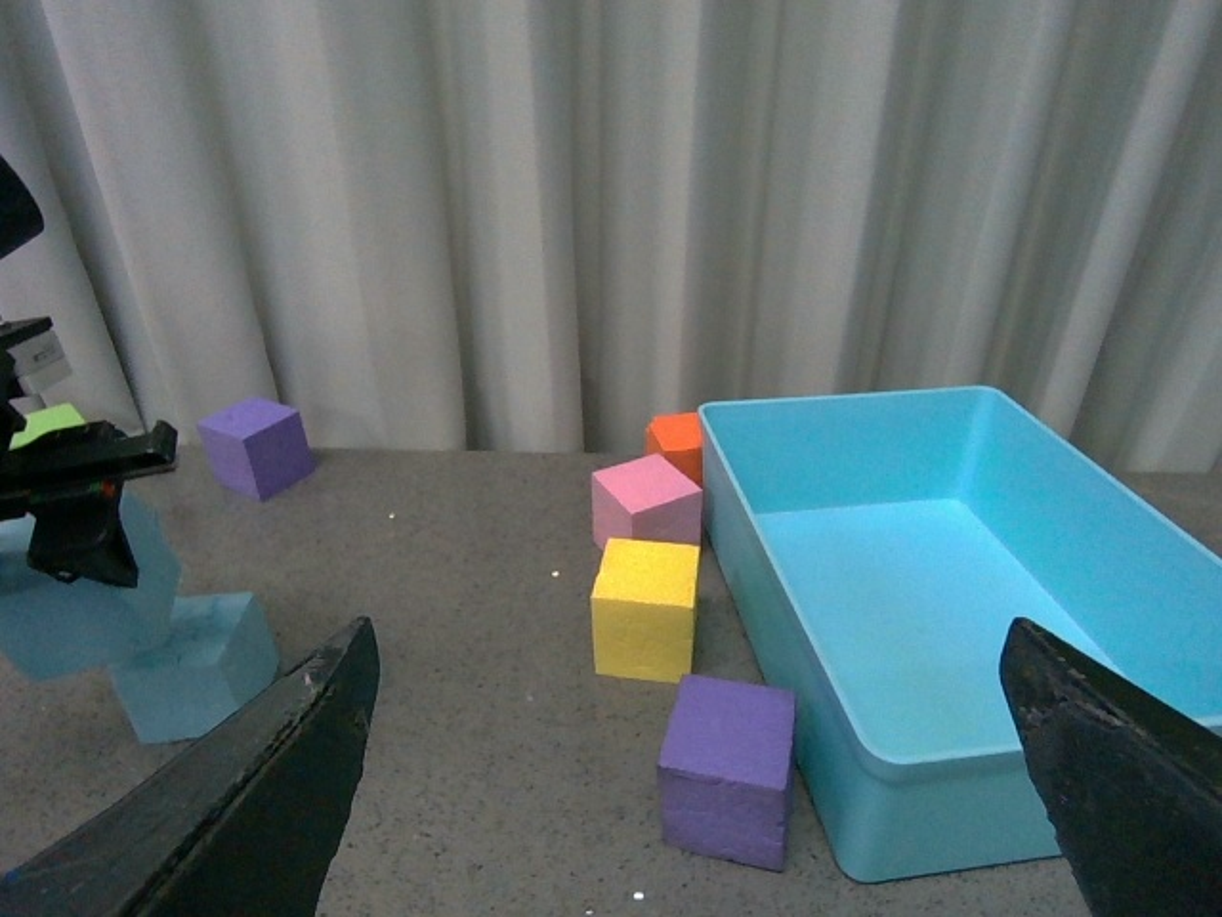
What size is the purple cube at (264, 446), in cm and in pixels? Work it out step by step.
Actual span ≈ 8.0 cm
Endpoints: (213, 466), (302, 432)
Span in the image = √((302 − 213)² + (466 − 432)²) = 95 px
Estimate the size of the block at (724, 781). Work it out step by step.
Actual span ≈ 8.2 cm
Endpoints: (715, 857), (737, 682)
Span in the image = √((737 − 715)² + (857 − 682)²) = 176 px
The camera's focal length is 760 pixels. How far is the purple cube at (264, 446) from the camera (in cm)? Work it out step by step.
Depth = focal length × actual span / span in the image = 760 × 8.0 / 95 = 64.0 cm
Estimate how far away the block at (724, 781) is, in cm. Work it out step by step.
Depth = focal length × actual span / span in the image = 760 × 8.2 / 176 = 35.4 cm
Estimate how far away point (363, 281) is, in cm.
63.2
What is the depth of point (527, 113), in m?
0.569
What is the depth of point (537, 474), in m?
0.679
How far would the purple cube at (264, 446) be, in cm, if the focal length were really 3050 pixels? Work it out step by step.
Depth = focal length × actual span / span in the image = 3050 × 8.0 / 95 = 256.8 cm
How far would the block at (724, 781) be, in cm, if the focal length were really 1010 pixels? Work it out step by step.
Depth = focal length × actual span / span in the image = 1010 × 8.2 / 176 = 47.1 cm
